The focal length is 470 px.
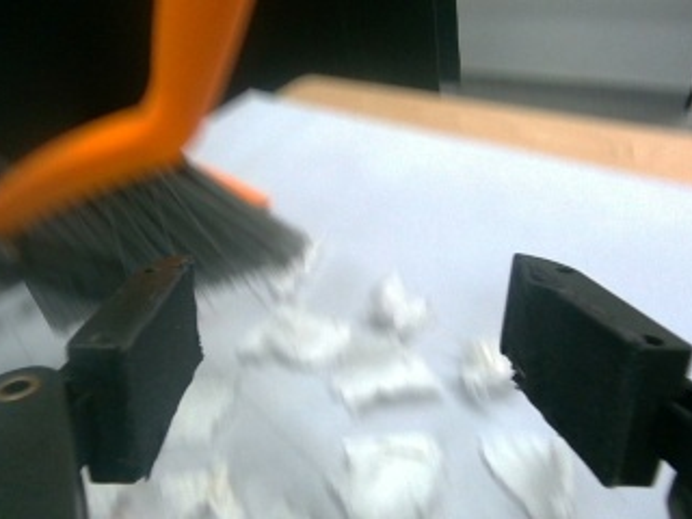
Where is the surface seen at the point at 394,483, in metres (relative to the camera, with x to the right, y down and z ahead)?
(0.022, 0.104, 0.220)

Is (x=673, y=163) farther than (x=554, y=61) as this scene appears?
No

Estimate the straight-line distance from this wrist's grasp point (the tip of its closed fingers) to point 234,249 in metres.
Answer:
0.084

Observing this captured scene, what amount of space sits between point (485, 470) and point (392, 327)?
0.092m

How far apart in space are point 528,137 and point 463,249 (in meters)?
0.187

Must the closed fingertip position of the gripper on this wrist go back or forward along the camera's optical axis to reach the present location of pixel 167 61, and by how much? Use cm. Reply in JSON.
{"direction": "forward", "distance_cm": 1.9}

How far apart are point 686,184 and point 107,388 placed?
415 mm

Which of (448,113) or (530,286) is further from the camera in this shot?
(448,113)

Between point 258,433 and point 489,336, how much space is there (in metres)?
0.141

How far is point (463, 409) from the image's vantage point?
244mm

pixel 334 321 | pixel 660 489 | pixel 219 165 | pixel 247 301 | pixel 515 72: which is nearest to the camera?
pixel 660 489

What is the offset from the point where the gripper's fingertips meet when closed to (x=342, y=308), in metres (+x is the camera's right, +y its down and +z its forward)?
(-0.003, 0.026, 0.203)

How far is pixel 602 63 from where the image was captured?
165.4 cm

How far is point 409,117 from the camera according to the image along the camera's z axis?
533 millimetres

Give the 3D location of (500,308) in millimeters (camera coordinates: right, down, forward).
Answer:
(91, 29, 287)

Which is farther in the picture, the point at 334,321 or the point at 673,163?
the point at 673,163

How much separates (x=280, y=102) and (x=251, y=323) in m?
0.371

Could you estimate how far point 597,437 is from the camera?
0.077m

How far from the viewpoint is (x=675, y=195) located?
0.326 m

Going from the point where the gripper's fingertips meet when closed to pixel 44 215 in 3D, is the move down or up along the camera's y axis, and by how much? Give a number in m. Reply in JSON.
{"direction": "up", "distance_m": 0.024}

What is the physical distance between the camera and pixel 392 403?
0.834 feet

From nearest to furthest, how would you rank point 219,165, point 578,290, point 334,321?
point 578,290 → point 334,321 → point 219,165

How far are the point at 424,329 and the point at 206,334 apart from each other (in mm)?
152

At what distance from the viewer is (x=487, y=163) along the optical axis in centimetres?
40.3

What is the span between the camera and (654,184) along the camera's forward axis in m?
0.339

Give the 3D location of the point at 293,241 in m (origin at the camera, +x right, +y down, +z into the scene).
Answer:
(-0.021, -0.007, 0.184)

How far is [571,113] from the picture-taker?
5.464 feet
